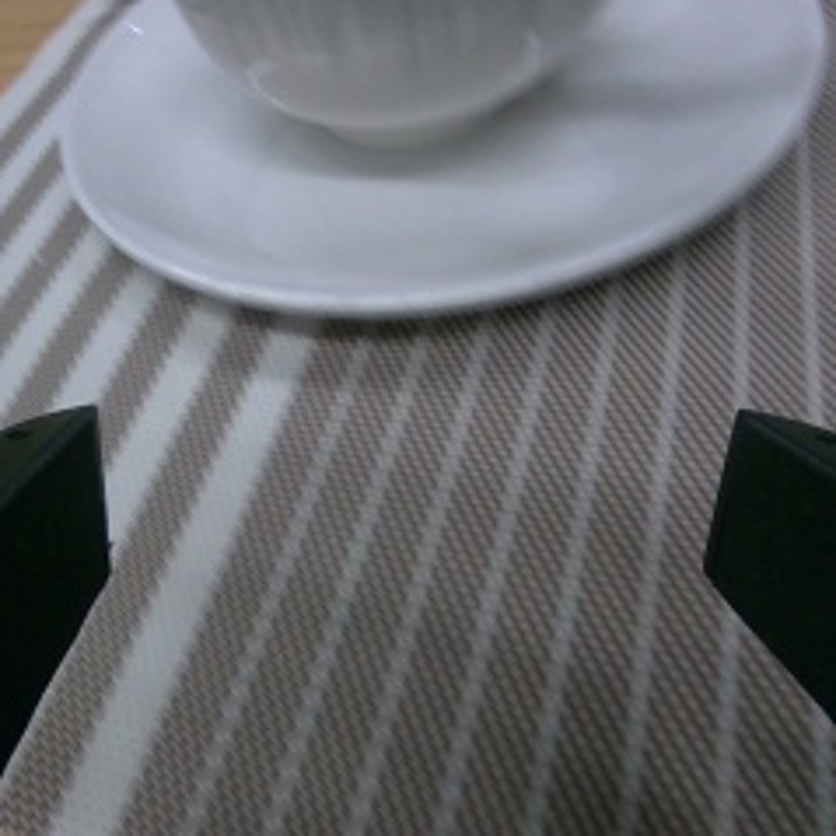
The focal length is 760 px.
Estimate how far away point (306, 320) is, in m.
0.180
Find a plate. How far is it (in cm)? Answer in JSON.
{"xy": [299, 222], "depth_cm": 19.4}
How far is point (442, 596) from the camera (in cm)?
13.6
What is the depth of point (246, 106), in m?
0.225
